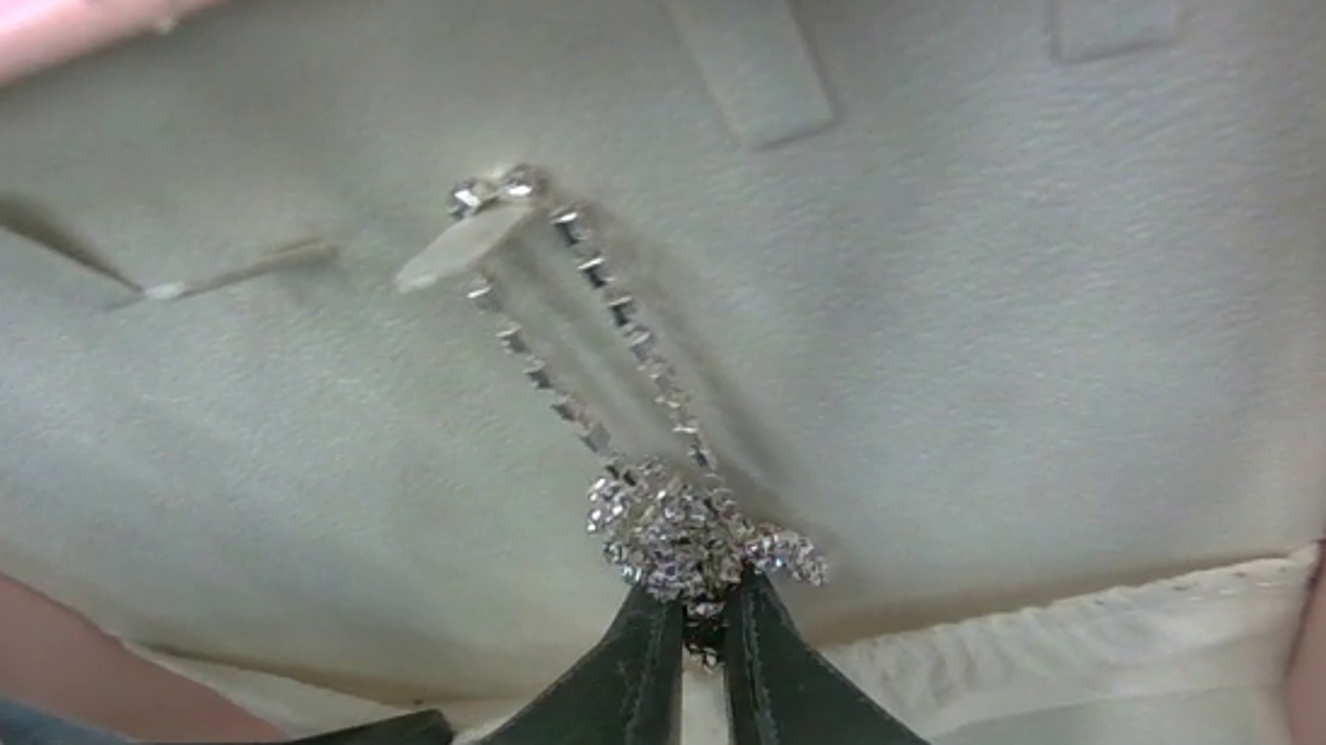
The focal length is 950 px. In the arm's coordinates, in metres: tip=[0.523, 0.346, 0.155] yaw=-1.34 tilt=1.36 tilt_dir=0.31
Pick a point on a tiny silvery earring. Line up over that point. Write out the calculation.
Tiny silvery earring: at (681, 538)
Where the gripper would land: (709, 581)
Gap right in the picture ≈ 0.009 m (measured parallel to the ground, though from here the point appears left of the landing spot)
Gap up in the picture ≈ -0.006 m (measured parallel to the ground, though from here the point appears above the landing spot)
Picture right, in the arm's axes = (cos(yaw), sin(yaw)) = (cos(-1.34), sin(-1.34)) = (0.229, -0.973)
Picture up, in the arm's axes = (-sin(yaw), cos(yaw)) = (0.973, 0.229)
Move = gap right × picture right + gap up × picture up = 0.009 × (0.229, -0.973) + (-0.006) × (0.973, 0.229) = (-0.004, -0.010) m
New position = tip + move = (0.523, 0.346) + (-0.004, -0.010) = (0.519, 0.336) m
Length of the move = √((-0.004)² + (-0.010)²) = 0.011 m
Lined up already (within 0.02 m)? 0.011 < 0.02, so yes
